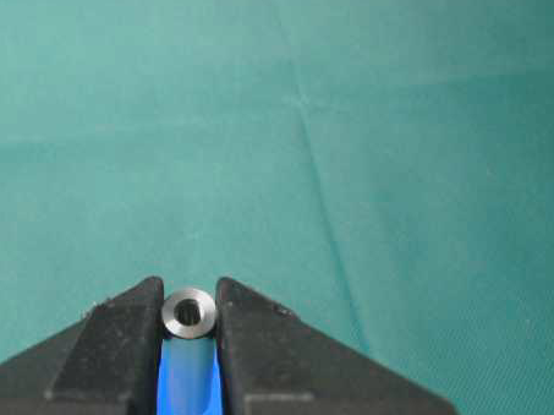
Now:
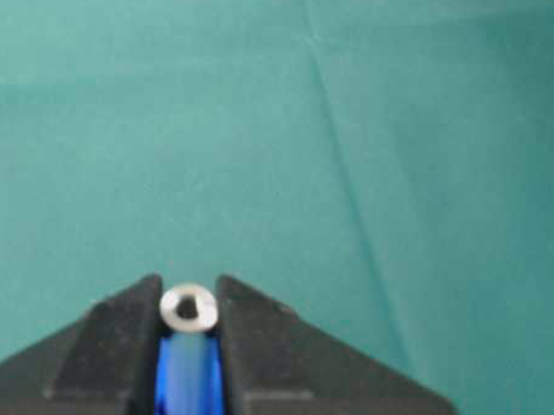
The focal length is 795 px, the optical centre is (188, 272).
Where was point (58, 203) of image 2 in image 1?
[67, 250]
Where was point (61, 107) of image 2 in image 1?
[71, 161]
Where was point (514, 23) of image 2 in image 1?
[484, 87]
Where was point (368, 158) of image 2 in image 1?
[350, 210]
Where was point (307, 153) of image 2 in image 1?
[294, 205]
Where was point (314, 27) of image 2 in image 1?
[302, 90]
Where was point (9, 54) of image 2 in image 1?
[24, 113]
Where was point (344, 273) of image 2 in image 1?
[326, 315]
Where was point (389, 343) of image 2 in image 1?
hidden
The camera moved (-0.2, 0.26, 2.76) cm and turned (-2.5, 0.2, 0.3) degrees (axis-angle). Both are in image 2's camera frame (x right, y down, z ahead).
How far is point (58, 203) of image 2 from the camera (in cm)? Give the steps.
In image 1: (67, 250)
Lens distortion: small
With the camera's turn undone = (67, 250) rotated by (2.5, -0.2, -0.3) degrees = (64, 216)
Disparity in y = 216 − 203 = 13 px
Pixels from centre = 216 − 272 = -56 px
Depth = (focal length × move down − pixels from centre × move ahead) / disparity = (795 × 0.26 − (-56) × 2.76) / 13 = (206.7 − (-154.56)) / 13 = 361.26 / 13 = 27.8 cm
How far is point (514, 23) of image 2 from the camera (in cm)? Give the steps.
In image 1: (484, 87)
Lens distortion: small
With the camera's turn undone = (484, 87) rotated by (2.5, -0.2, -0.3) degrees = (483, 49)
Disparity in x = 483 − 514 = -31 px
Pixels from centre = 483 − 188 = 295 px
Depth = (focal length × move right − pixels from centre × move ahead) / disparity = (795 × (-0.2) − 295 × 2.76) / (-31) = (-159 − 814.2) / (-31) = -973.2 / (-31) = 31.4 cm
